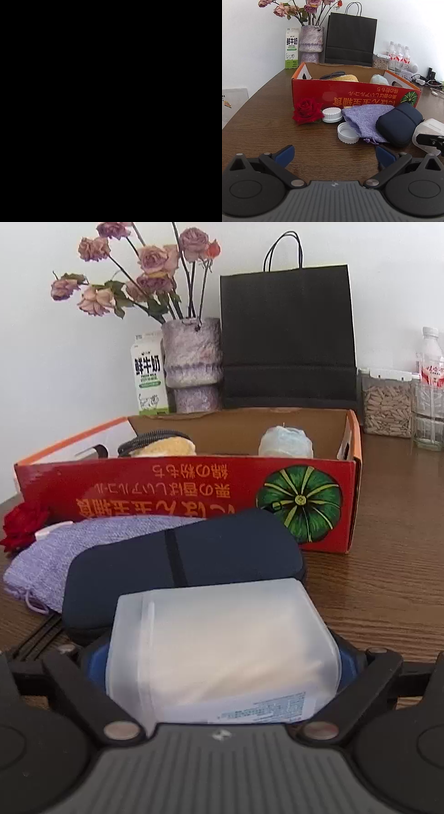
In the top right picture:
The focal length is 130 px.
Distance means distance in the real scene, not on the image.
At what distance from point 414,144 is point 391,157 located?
0.468 feet

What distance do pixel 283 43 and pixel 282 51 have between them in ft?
0.160

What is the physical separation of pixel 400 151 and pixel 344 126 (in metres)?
0.109

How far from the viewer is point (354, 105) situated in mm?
283

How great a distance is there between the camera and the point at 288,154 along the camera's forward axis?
4.58 inches

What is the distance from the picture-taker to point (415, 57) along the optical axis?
28.72 inches

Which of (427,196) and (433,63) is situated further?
(433,63)

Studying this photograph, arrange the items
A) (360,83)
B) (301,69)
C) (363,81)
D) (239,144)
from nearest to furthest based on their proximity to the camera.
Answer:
(239,144) < (360,83) < (301,69) < (363,81)

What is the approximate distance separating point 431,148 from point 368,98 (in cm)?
17.0

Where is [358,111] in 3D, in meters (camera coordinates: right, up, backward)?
(0.047, -0.001, -0.237)

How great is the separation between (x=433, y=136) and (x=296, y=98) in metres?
0.267

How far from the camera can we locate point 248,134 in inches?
7.59

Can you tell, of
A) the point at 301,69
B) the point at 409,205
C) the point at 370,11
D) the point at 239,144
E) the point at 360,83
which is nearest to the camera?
the point at 409,205

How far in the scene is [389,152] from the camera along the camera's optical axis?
0.105 meters

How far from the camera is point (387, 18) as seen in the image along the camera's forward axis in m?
0.599

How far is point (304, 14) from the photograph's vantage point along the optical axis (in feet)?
1.653

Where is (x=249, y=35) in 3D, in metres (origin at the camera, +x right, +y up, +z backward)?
(-0.554, 0.500, -0.598)

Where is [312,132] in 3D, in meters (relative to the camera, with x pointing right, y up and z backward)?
(-0.037, -0.037, -0.219)

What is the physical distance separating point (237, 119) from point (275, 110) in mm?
96

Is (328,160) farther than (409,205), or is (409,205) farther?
(328,160)

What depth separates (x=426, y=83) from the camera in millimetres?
721

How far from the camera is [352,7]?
56.2cm

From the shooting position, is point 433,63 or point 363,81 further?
point 433,63
